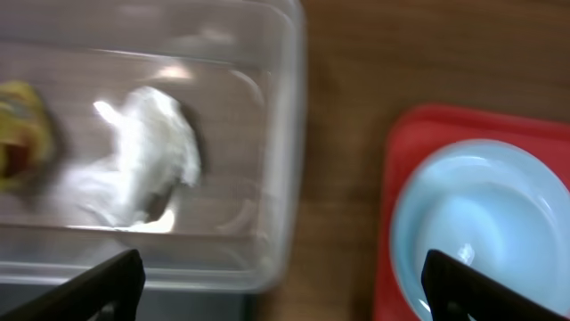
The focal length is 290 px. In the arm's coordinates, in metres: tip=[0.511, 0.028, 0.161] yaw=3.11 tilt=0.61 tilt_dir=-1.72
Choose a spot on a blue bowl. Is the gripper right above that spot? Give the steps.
Blue bowl: at (484, 205)
Spot straight below the gripper: (269, 227)
Offset right in the picture ≈ 0.201 m
Offset up in the picture ≈ 0.021 m
Picture right, in the arm's axes = (cos(yaw), sin(yaw)) = (cos(3.11), sin(3.11)) = (-1.000, 0.032)
Picture up, in the arm's axes = (-sin(yaw), cos(yaw)) = (-0.032, -1.000)
Move = offset right × picture right + offset up × picture up = 0.201 × (-1.000, 0.032) + 0.021 × (-0.032, -1.000) = (-0.202, -0.015) m
Goal = tip + move = (0.511, 0.028) + (-0.202, -0.015) = (0.309, 0.013) m
Distance to move = √((-0.202)² + (-0.015)²) = 0.203 m
Lined up (within 0.02 m)? 0.203 ≥ 0.02, so no
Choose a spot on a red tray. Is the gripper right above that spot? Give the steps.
Red tray: at (438, 125)
Spot straight below the gripper: (269, 227)
Offset right in the picture ≈ 0.165 m
Offset up in the picture ≈ 0.098 m
Picture right, in the arm's axes = (cos(yaw), sin(yaw)) = (cos(3.11), sin(3.11)) = (-1.000, 0.032)
Picture up, in the arm's axes = (-sin(yaw), cos(yaw)) = (-0.032, -1.000)
Move = offset right × picture right + offset up × picture up = 0.165 × (-1.000, 0.032) + 0.098 × (-0.032, -1.000) = (-0.168, -0.093) m
Goal = tip + move = (0.511, 0.028) + (-0.168, -0.093) = (0.343, -0.065) m
Distance to move = √((-0.168)² + (-0.093)²) = 0.192 m
Lined up (within 0.02 m)? 0.192 ≥ 0.02, so no
